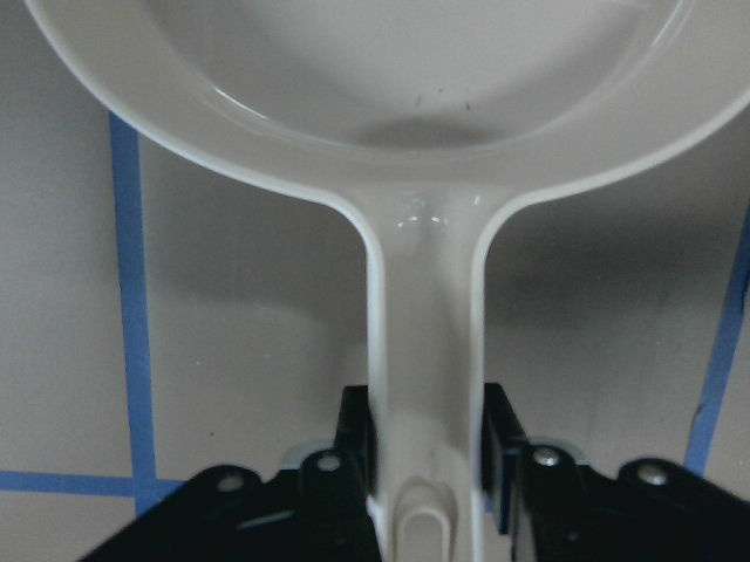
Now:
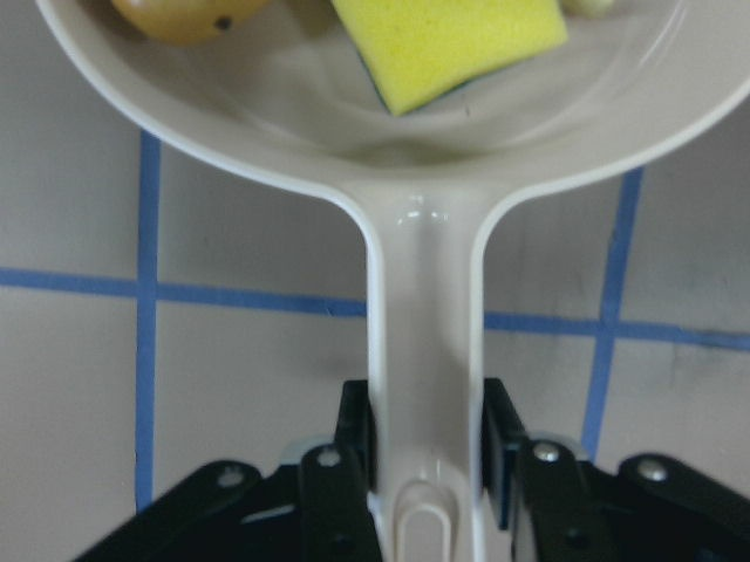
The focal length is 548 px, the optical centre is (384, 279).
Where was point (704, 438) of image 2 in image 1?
out of view
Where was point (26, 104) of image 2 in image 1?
out of view
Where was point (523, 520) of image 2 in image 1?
on the gripper
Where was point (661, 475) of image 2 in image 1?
on the gripper
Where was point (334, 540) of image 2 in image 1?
on the gripper
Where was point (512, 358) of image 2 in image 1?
hidden
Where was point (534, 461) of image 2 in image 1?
on the gripper
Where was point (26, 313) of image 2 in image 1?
[3, 515]
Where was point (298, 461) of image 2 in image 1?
on the gripper
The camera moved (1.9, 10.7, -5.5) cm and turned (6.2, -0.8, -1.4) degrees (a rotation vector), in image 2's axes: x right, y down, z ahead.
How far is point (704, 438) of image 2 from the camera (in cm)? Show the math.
In image 1: out of view, so can't triangulate
Depth by eye ≈ 29.6 cm
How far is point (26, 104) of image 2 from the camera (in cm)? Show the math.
In image 1: out of view, so can't triangulate
Depth by eye ≈ 26.5 cm
